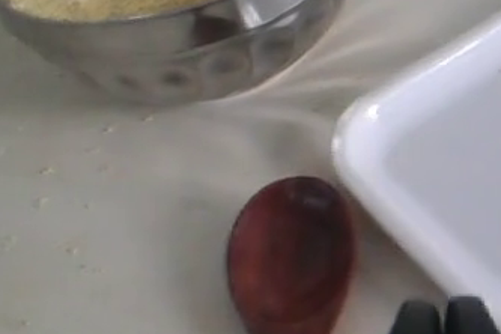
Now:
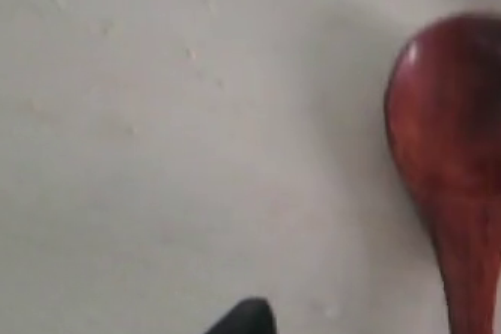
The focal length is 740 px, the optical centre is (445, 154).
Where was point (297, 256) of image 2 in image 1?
out of view
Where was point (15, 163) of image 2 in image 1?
out of view
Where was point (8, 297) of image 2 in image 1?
out of view
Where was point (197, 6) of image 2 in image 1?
[77, 211]
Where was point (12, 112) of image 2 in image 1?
out of view
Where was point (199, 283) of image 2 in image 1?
out of view
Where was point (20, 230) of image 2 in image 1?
out of view
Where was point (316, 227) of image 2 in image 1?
out of view
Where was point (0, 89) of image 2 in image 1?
out of view
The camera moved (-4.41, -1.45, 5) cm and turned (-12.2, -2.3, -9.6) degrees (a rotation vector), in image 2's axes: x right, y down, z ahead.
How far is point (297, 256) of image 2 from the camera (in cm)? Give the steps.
Same point in image 1: out of view, so can't triangulate
Estimated depth ≈ 17.2 cm
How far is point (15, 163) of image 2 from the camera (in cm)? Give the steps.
Same point in image 1: out of view, so can't triangulate
Estimated depth ≈ 18.8 cm
